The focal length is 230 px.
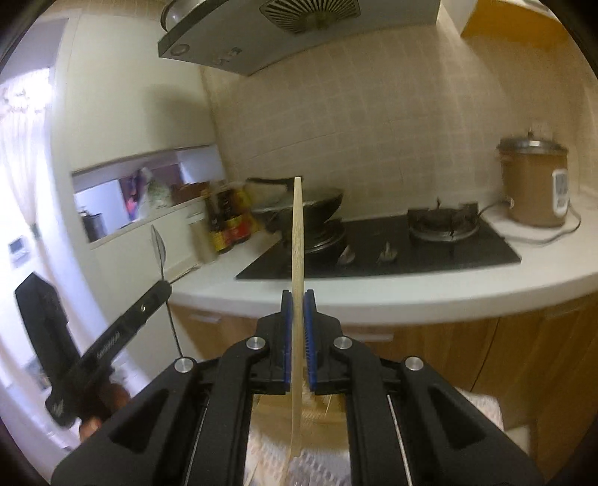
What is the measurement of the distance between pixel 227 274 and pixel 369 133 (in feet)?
2.39

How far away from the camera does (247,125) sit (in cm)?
97.3

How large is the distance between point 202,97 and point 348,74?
0.74 metres

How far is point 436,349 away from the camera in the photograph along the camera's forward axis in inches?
15.09

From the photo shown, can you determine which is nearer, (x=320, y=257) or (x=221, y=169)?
(x=320, y=257)

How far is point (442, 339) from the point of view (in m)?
0.37

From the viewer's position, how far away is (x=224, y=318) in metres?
0.62

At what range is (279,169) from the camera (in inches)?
39.67

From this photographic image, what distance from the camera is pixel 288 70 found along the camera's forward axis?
79.2 centimetres

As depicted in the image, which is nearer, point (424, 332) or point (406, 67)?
point (424, 332)

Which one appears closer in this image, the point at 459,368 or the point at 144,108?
the point at 459,368

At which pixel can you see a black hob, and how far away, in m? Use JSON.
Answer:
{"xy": [467, 251], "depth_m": 0.418}

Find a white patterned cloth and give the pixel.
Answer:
(321, 467)

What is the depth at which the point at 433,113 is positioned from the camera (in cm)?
65.5

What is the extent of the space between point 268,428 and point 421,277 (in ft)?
1.24

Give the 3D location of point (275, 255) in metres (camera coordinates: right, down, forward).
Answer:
(-0.073, 0.040, 0.732)

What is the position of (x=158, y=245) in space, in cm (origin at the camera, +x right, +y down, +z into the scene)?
(-52.3, 0.8, 74.8)

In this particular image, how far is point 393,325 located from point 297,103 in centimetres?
89.3

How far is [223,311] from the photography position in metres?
0.58
